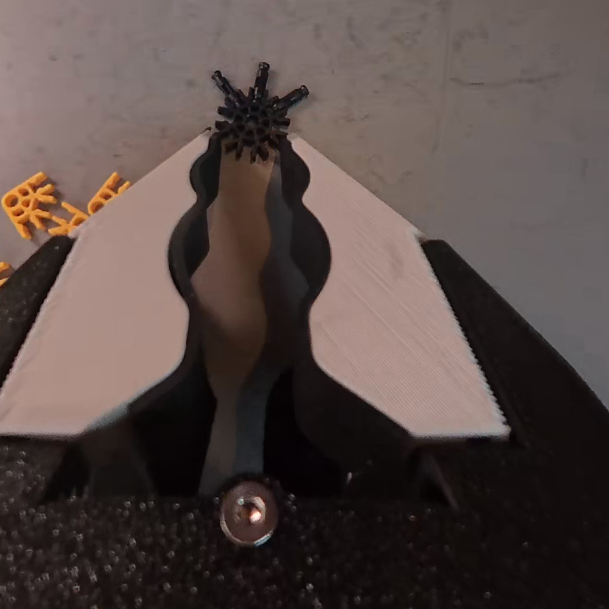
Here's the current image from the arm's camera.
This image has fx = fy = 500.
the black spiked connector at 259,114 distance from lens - 14.5 cm
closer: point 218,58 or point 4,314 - Point 4,314
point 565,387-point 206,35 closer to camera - Point 565,387
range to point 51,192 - 13.9 cm
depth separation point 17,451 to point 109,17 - 7.9 cm
